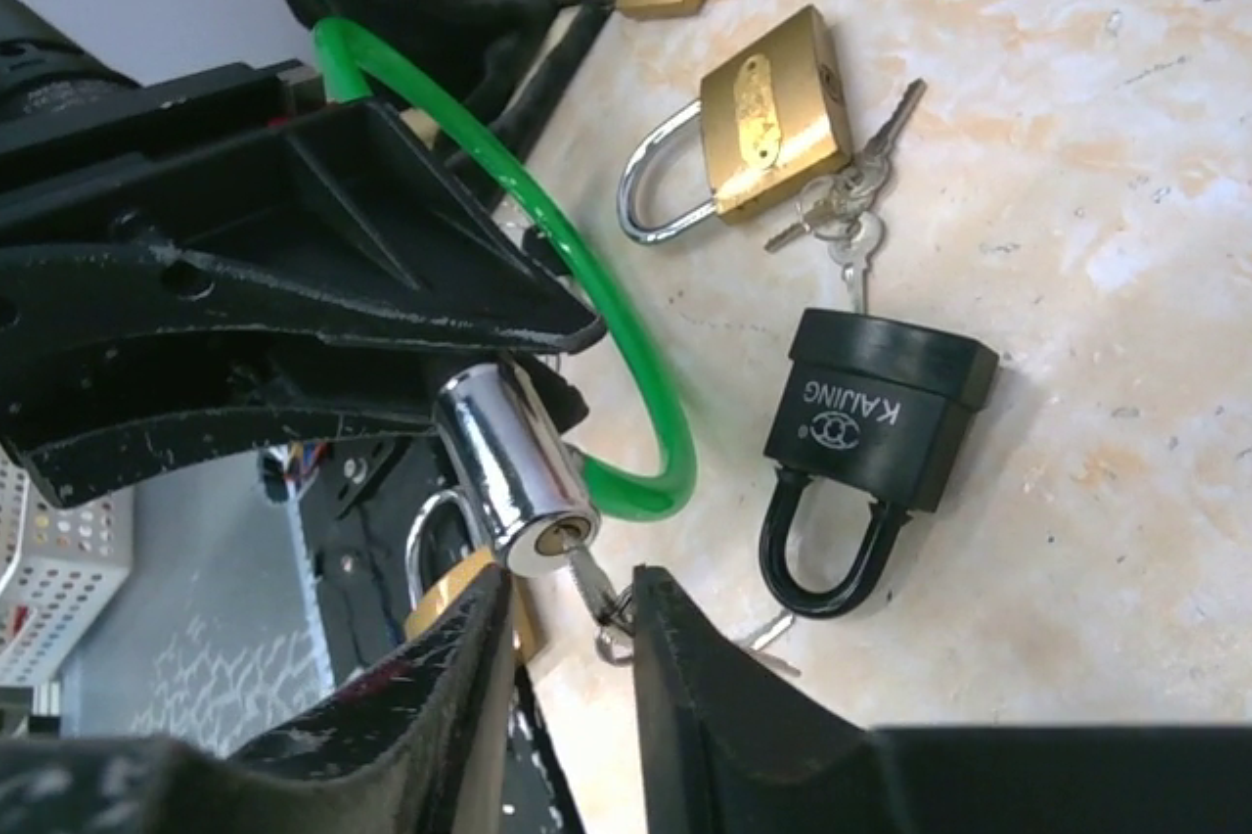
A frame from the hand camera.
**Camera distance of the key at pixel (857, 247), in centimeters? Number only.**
28

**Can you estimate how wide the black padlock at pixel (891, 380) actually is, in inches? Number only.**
2

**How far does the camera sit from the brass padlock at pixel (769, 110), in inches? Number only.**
12

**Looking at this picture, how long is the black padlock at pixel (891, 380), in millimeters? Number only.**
85

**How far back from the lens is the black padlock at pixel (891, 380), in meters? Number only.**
0.23

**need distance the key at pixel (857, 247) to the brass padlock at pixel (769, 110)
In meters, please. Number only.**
0.06

